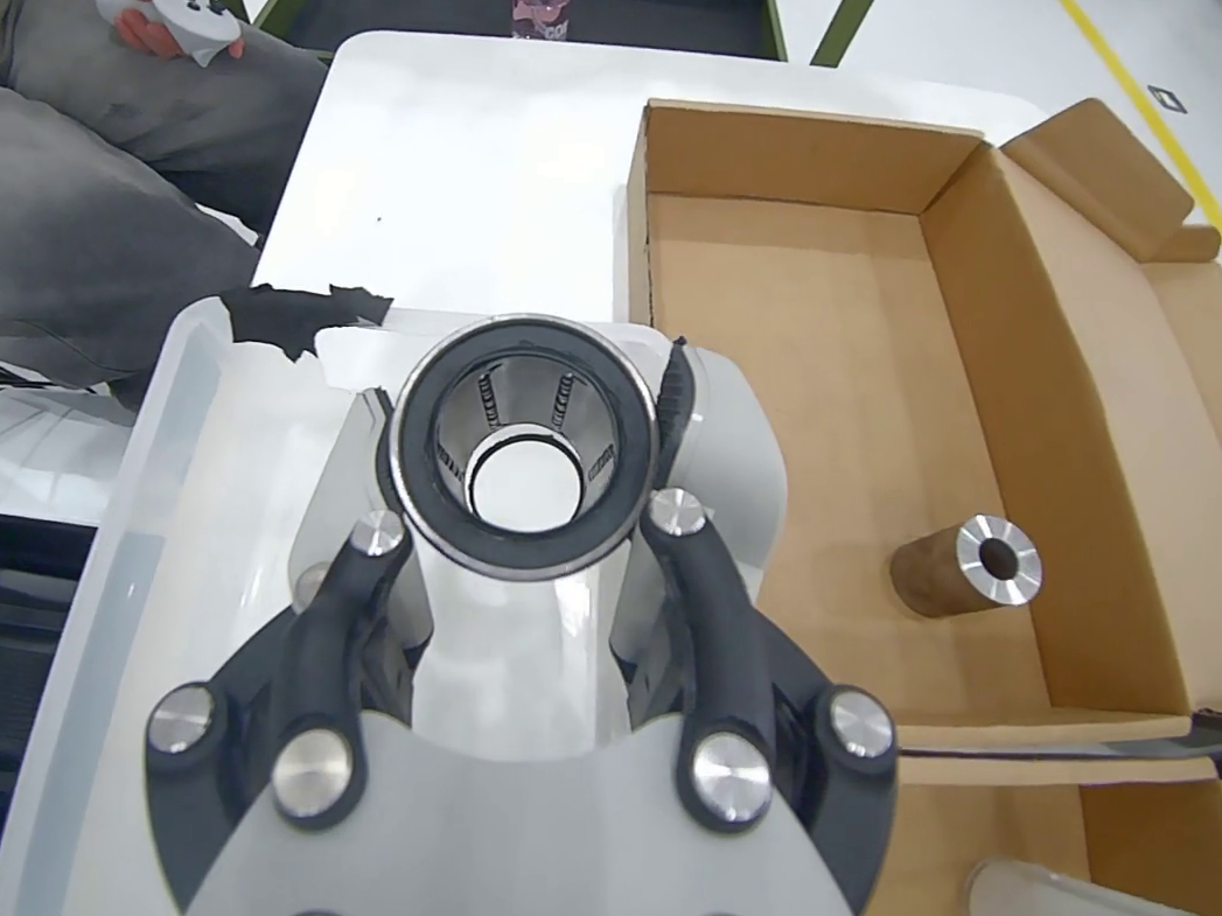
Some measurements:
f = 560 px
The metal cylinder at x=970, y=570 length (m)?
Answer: 0.061 meters.
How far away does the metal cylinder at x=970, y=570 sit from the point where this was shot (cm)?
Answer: 22.1 centimeters.
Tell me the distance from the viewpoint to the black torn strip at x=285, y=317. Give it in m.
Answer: 0.215 meters.
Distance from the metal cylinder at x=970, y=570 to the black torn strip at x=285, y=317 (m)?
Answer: 0.297 meters.
